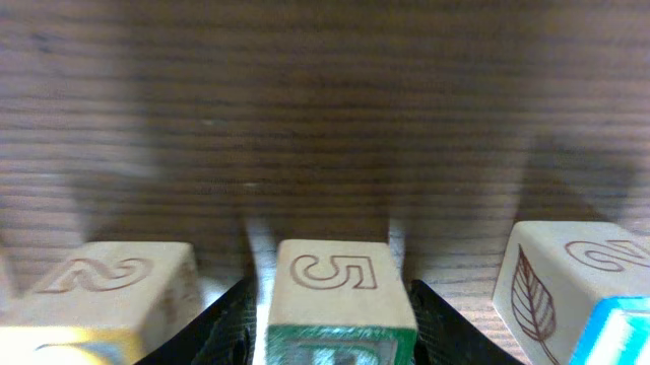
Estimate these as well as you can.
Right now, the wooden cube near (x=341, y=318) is 3.2 centimetres from the gripper tips.
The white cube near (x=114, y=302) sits 6.8 centimetres from the camera.
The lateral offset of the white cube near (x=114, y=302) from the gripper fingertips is 4.3 centimetres left.
